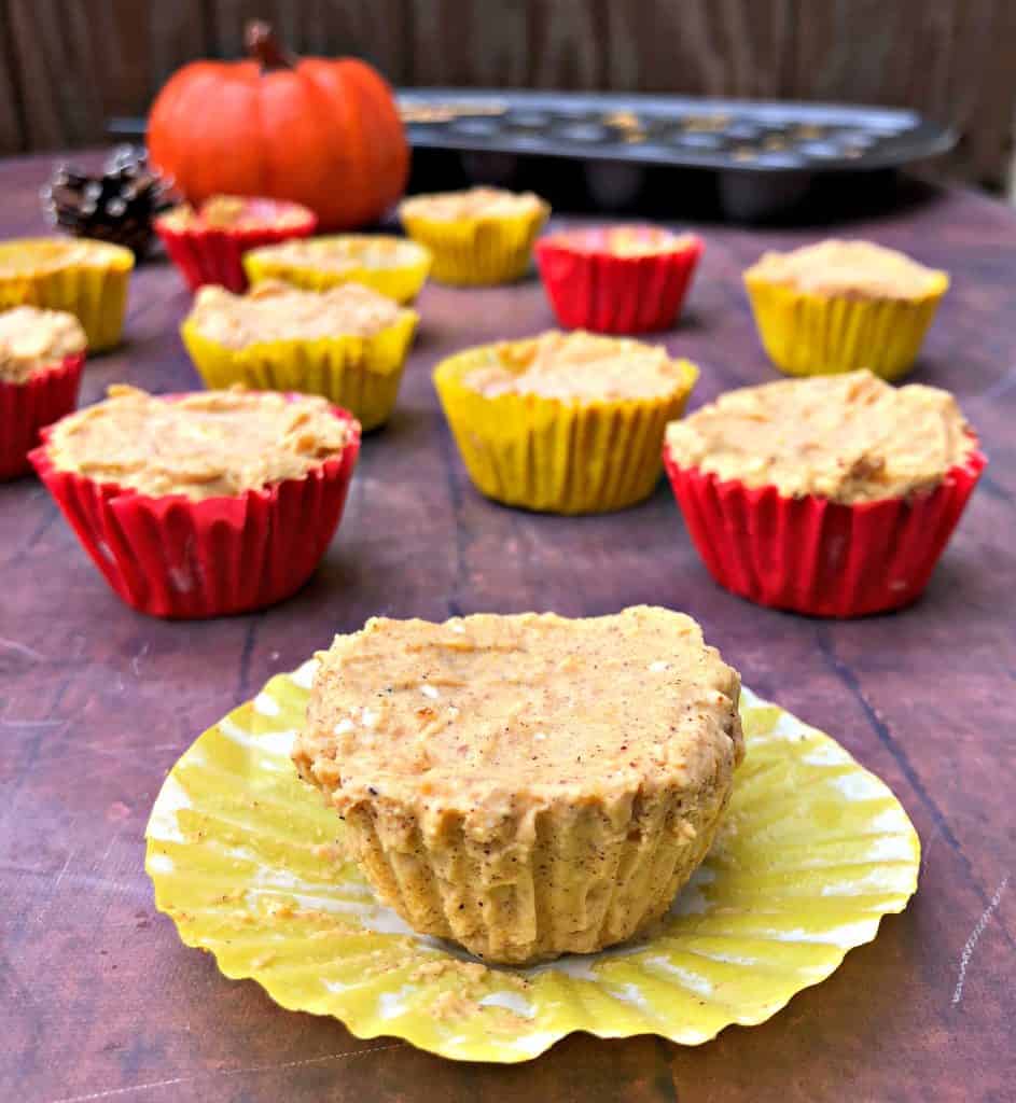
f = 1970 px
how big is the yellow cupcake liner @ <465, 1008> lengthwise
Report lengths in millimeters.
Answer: 93 mm
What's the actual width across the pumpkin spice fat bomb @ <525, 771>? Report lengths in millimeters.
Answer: 43 mm
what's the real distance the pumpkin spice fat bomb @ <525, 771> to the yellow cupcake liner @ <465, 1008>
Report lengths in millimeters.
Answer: 29 mm
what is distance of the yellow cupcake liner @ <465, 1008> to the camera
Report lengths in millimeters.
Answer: 235 mm
